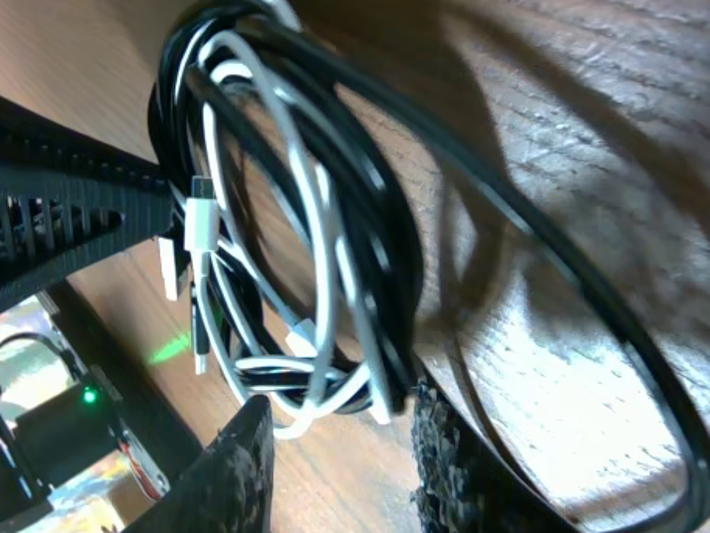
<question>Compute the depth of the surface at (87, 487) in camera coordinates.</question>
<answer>37.6cm</answer>
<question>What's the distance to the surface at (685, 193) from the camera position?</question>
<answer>7.2cm</answer>
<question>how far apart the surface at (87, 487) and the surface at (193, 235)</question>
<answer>33.4cm</answer>
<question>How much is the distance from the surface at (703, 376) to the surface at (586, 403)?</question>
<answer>2.3cm</answer>
